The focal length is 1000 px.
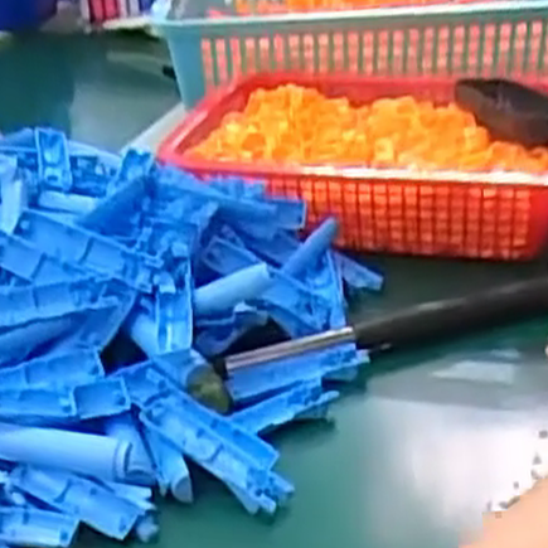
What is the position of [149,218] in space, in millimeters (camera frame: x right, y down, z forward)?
(-69, -30, 551)

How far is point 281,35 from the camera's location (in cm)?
83.7

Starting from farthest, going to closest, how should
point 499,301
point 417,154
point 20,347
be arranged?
point 417,154
point 499,301
point 20,347

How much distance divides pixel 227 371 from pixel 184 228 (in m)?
0.080

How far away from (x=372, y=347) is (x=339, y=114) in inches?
10.21

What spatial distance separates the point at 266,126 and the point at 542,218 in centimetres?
20.7

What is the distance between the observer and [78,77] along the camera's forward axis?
4.689ft

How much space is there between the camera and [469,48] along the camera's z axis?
891 mm

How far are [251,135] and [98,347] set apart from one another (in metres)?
0.269

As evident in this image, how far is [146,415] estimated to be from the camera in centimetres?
46.7

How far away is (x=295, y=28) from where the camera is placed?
0.835 meters

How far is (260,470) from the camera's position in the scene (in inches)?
18.01

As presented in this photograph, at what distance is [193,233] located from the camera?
1.771ft

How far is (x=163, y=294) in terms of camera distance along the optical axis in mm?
508

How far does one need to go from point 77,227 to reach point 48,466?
0.131 metres

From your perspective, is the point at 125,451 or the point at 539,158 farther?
the point at 539,158

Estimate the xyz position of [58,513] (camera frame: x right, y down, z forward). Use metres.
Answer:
(-0.095, 0.105, 0.427)

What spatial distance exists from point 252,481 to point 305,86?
425 millimetres

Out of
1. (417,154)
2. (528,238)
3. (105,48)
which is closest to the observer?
(528,238)

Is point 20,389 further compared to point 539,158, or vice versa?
point 539,158

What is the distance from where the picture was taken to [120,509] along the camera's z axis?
0.433m

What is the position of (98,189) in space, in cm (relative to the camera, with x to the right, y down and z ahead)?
(-10.5, -5.1, 59.8)

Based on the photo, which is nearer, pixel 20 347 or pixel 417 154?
pixel 20 347
